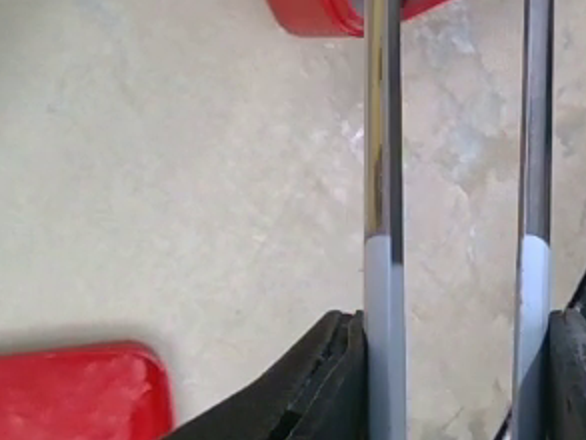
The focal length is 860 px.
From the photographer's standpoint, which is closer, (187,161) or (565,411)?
(565,411)

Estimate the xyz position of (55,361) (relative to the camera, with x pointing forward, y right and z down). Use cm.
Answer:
(31.3, -7.5, 4.6)

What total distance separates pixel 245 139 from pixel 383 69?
0.18 meters

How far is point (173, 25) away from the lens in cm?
30.8

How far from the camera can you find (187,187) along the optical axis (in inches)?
12.57

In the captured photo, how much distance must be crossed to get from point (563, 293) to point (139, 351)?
182 mm

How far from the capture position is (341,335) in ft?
0.40

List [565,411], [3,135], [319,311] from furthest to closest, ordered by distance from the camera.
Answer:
[319,311] → [3,135] → [565,411]

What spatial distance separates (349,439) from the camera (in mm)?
89

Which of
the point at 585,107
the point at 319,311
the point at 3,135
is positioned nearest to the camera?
the point at 3,135

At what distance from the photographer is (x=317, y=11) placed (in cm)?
27.6

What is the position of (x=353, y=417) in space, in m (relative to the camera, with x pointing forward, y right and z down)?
(0.096, 0.007, 0.022)

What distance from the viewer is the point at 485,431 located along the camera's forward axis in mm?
379

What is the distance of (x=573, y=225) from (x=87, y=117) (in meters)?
0.21

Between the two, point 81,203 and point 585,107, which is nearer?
point 81,203

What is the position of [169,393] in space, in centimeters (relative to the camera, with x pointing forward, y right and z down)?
(32.8, -4.2, 6.1)

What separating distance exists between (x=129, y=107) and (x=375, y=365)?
208 millimetres

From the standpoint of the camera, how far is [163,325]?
0.33 metres

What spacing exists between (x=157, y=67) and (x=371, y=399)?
0.23 m

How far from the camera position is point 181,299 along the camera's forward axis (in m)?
0.33

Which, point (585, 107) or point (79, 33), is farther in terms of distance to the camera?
point (585, 107)

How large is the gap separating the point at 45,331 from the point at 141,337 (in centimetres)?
3.1

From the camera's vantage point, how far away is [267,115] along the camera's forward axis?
32.3cm
